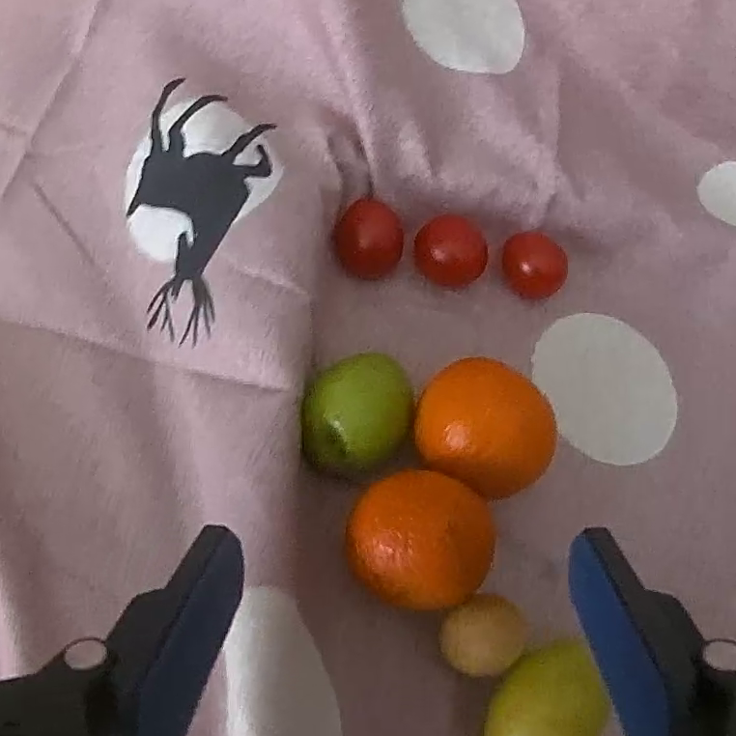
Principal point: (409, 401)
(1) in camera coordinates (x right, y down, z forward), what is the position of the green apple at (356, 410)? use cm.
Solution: (-1.7, 0.7, 16.9)
